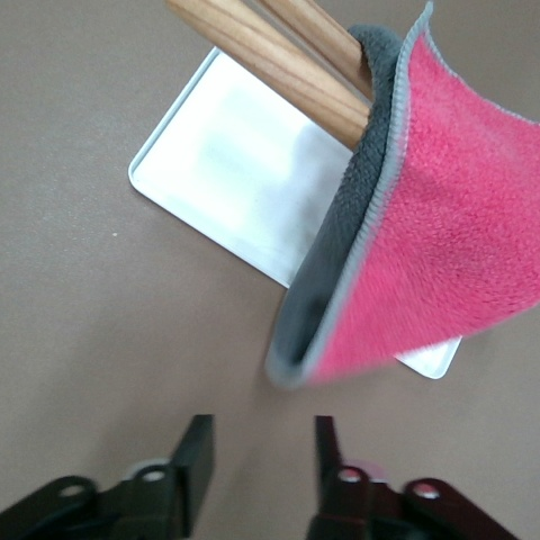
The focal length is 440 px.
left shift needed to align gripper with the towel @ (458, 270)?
no

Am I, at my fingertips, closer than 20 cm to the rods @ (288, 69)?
yes

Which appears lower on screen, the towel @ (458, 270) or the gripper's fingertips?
the gripper's fingertips

